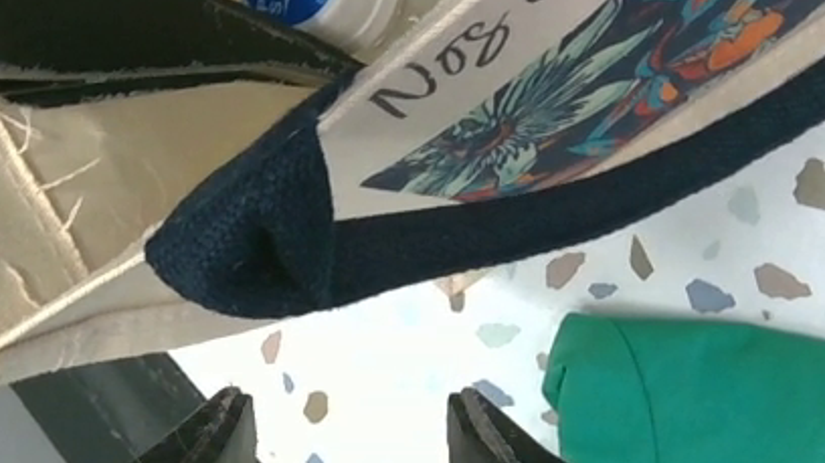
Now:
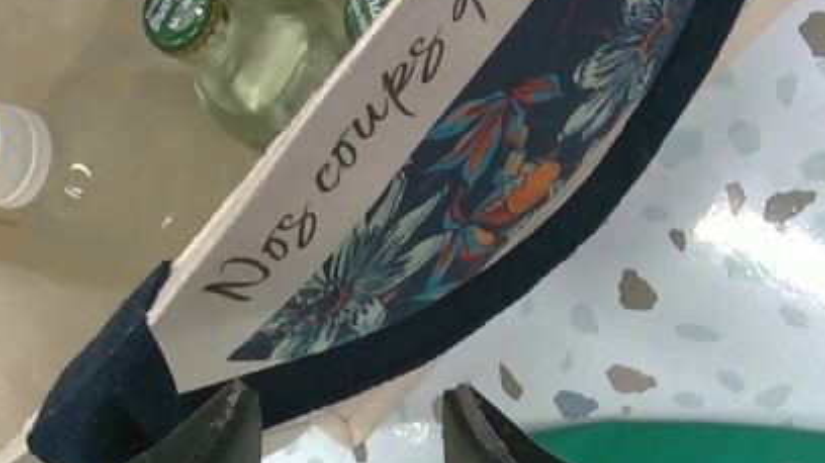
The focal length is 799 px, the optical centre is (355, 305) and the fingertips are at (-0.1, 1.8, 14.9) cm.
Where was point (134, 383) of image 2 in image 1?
[286, 200]
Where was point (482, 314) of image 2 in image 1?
[661, 197]
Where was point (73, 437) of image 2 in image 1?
[200, 254]
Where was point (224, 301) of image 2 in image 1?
[383, 116]
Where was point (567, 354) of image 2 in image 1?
[714, 241]
